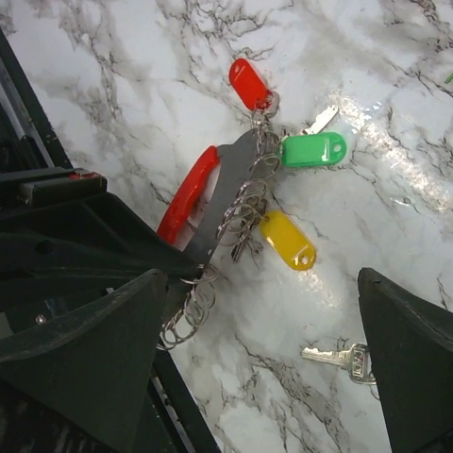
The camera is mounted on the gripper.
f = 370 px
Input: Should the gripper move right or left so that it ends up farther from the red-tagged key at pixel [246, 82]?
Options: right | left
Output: right
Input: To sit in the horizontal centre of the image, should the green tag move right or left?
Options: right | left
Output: left
